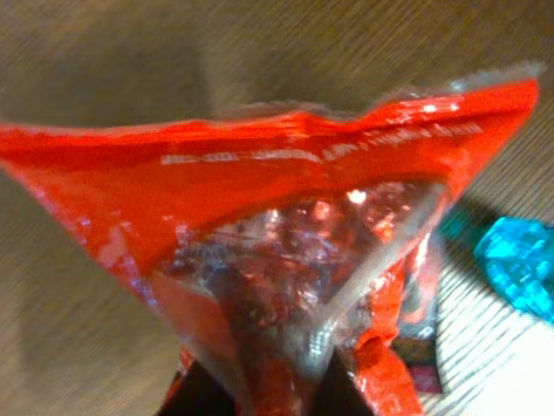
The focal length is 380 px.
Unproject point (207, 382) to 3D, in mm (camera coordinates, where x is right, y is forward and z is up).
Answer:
(-12, 65, -30)

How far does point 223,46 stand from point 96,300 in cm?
14.1

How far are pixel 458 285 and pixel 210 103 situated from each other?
6.29 inches

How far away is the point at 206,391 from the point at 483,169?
0.192 m

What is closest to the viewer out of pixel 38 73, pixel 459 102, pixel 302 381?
pixel 302 381

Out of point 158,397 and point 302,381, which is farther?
point 158,397

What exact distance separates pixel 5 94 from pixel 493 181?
0.823 feet

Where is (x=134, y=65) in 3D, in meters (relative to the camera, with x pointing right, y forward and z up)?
(-0.070, 0.183, 0.070)

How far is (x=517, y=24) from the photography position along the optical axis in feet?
0.664

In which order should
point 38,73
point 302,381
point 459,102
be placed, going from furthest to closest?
point 459,102 > point 38,73 > point 302,381

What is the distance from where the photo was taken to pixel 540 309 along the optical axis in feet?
0.580

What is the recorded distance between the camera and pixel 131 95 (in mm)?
183

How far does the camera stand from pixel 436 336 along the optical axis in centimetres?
20.3

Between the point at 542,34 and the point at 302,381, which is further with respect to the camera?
the point at 542,34

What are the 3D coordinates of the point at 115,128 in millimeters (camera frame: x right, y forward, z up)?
(-79, 182, 39)

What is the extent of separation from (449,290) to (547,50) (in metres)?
0.138

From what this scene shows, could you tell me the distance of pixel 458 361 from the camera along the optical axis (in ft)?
0.671

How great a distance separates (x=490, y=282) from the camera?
0.206 metres

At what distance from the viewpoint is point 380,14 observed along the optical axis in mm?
195

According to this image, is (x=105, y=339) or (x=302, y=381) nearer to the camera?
(x=302, y=381)

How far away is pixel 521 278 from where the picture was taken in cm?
17.4

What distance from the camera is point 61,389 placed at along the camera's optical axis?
0.604ft

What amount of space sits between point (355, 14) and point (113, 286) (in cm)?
18.3
